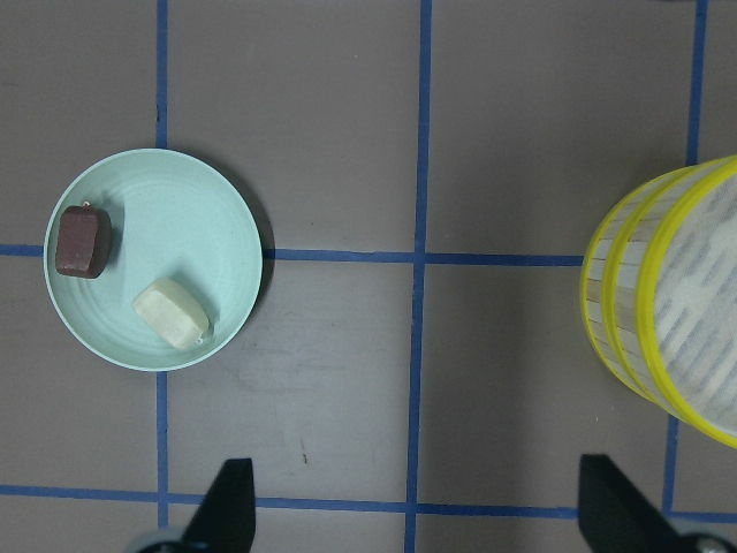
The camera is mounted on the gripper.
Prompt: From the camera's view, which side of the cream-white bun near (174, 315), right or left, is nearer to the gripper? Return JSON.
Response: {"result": "right"}

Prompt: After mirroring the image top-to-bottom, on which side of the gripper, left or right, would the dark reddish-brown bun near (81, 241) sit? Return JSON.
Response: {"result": "left"}

